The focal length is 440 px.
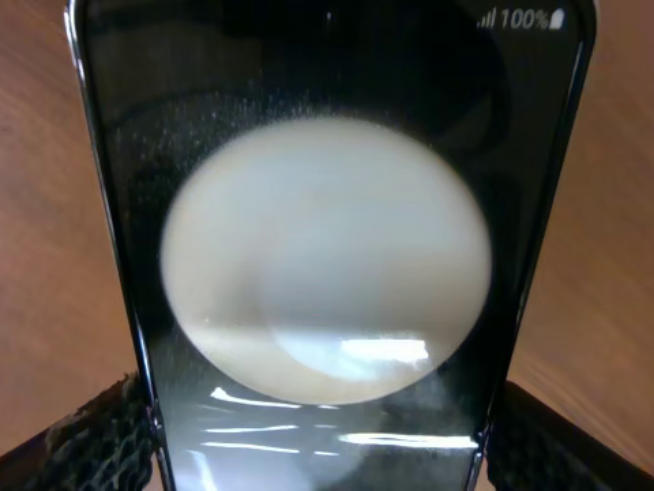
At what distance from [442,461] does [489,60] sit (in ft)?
0.280

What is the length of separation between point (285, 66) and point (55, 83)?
168 mm

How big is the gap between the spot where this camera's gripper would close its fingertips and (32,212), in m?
0.173

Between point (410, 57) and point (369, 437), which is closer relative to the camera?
point (410, 57)

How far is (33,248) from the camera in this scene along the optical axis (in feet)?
0.658

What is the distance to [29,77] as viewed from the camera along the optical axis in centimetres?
18.4

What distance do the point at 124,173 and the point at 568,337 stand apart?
0.276m

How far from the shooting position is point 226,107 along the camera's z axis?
0.222ft

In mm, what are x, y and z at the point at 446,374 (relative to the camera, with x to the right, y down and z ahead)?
(24, 26, 89)

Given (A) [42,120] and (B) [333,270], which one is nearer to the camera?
(B) [333,270]

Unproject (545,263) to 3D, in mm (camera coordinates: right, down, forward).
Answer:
(126, 11, 253)

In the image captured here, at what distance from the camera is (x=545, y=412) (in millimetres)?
77

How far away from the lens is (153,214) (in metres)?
0.074

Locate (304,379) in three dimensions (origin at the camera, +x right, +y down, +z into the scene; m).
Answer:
(-0.005, 0.027, 0.089)

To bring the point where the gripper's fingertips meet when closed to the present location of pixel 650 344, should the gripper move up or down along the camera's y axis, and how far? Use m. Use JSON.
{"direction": "down", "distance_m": 0.030}

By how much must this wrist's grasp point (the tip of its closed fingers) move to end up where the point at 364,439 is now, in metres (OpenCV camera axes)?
(0.009, 0.009, 0.002)

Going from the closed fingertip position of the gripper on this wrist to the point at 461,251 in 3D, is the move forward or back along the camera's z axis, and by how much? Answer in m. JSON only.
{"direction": "back", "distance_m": 0.017}

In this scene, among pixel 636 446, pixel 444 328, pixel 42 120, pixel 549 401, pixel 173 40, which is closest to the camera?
pixel 173 40

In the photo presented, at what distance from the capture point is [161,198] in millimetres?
73

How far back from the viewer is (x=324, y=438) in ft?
0.319

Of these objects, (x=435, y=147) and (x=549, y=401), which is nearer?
(x=435, y=147)

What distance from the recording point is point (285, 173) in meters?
0.072

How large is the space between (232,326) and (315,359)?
0.057ft

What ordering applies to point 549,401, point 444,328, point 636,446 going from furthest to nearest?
point 636,446 → point 549,401 → point 444,328

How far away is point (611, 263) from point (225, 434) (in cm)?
25.5

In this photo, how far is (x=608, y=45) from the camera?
0.226m
